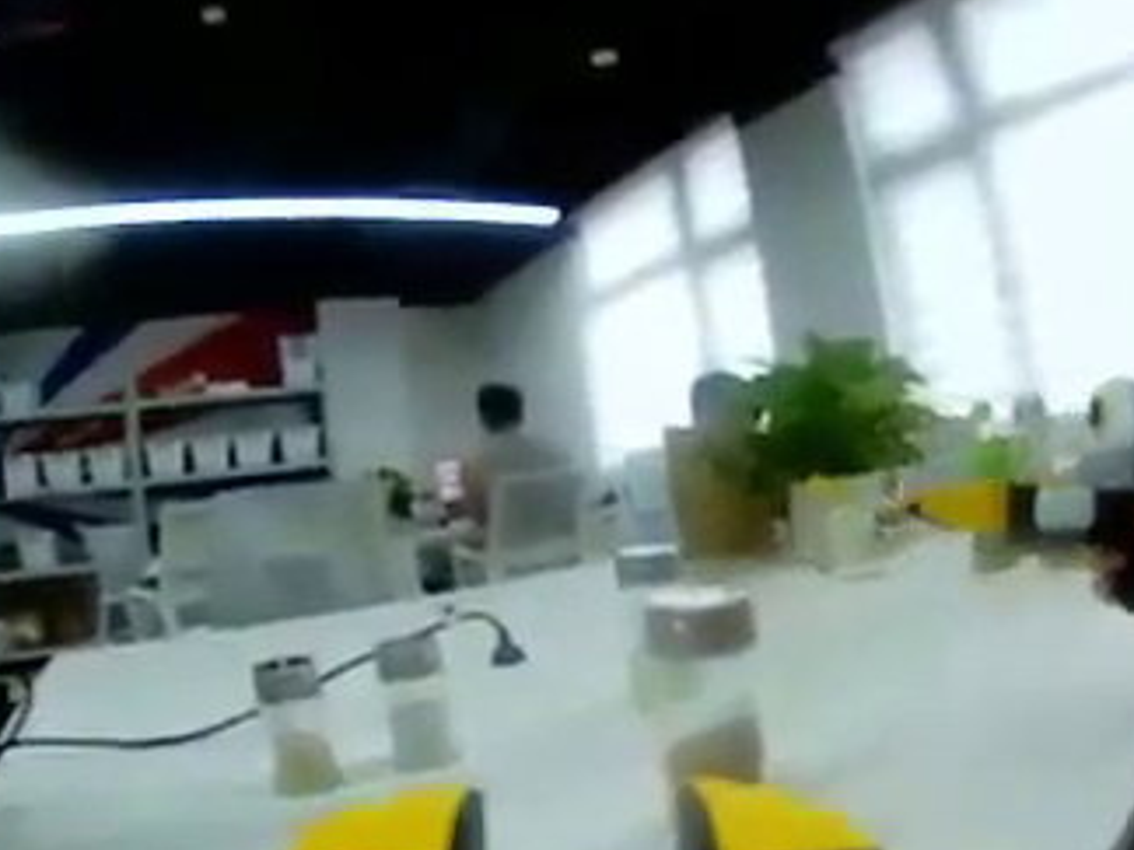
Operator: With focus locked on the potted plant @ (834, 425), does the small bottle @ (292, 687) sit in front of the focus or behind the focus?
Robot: In front of the focus.
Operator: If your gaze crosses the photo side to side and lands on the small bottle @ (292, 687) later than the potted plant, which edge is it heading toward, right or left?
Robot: Left.
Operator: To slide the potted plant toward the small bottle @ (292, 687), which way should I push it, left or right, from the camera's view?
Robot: Left.
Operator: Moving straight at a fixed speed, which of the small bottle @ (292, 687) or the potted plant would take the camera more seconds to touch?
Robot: The potted plant.
